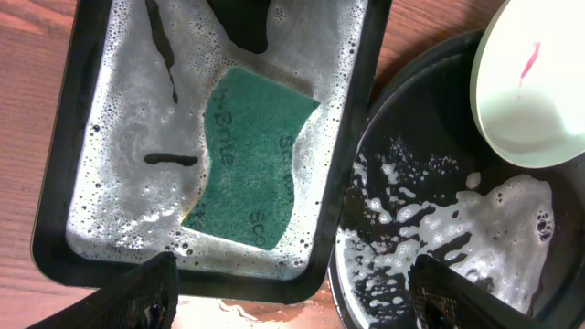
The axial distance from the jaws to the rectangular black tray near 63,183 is 10 cm.
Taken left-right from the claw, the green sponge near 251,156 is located 3 cm to the left.
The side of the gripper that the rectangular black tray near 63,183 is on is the left.
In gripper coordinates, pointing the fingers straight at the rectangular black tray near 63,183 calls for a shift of 15 cm to the left and 2 cm down.
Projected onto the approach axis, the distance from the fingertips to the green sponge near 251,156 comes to 12 cm.
